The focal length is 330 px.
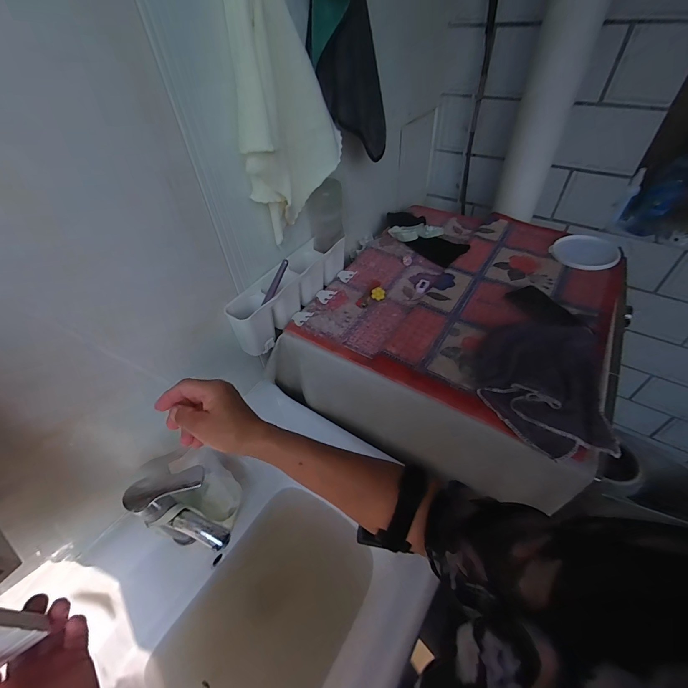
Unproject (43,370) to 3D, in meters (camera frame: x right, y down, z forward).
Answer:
(-0.344, 0.030, 0.382)

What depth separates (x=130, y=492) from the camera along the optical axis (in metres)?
0.454

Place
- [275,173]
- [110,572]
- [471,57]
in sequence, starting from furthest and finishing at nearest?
[471,57], [110,572], [275,173]

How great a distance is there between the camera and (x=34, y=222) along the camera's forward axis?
13.35 inches

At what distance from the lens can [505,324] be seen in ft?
1.915

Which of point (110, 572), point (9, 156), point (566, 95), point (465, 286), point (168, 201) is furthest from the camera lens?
point (566, 95)

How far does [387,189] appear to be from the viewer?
3.087ft

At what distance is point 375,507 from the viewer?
0.342 meters

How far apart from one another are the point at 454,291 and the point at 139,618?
79.3cm

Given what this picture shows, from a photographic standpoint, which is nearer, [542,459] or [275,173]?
[542,459]

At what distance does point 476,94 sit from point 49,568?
1.387m

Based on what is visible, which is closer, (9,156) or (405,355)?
(9,156)

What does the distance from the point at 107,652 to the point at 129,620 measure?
0.041 metres

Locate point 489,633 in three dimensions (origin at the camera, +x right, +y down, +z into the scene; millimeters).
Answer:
(109, 217, 251)

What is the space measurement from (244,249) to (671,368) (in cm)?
128.0

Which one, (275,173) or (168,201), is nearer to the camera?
(168,201)

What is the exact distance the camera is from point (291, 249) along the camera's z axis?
661mm

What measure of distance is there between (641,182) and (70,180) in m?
1.272

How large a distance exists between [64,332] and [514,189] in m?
1.110

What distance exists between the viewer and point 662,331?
0.967m

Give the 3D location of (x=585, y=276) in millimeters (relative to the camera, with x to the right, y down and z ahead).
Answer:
(500, -139, 690)

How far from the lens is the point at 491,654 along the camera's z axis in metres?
0.247

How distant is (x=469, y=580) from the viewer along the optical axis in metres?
0.277
